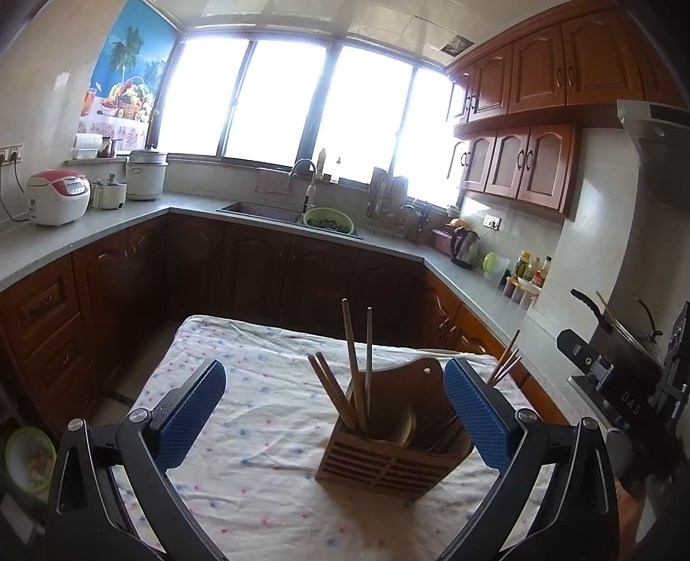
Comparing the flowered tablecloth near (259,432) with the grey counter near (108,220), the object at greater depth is the grey counter.
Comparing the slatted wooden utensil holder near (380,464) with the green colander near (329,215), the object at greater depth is the green colander.
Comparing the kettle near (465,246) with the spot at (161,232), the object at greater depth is the kettle near (465,246).
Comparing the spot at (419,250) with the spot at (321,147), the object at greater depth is the spot at (321,147).
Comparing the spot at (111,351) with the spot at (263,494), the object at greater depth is the spot at (111,351).
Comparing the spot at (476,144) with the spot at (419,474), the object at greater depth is the spot at (476,144).
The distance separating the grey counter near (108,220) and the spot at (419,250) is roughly 165.7 centimeters.
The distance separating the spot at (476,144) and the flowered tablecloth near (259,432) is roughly 185.8 centimeters.
